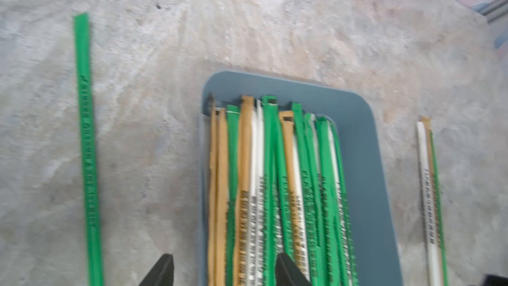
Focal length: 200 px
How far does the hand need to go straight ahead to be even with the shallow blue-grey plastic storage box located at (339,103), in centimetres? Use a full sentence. Looking down the gripper's axis, the fingertips are behind the shallow blue-grey plastic storage box located at (339,103) by 15.4cm.
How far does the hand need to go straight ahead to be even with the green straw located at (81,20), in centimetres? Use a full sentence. Looking down the gripper's axis, the fingertips are behind the green straw located at (81,20) by 13.9cm.
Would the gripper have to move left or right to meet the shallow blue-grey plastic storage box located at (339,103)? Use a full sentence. To line up with the shallow blue-grey plastic storage box located at (339,103), the gripper must shift right.
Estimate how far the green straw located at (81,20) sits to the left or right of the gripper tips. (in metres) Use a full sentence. Compared with the fingertips, the green straw located at (81,20) sits off to the side by 0.126m to the left.
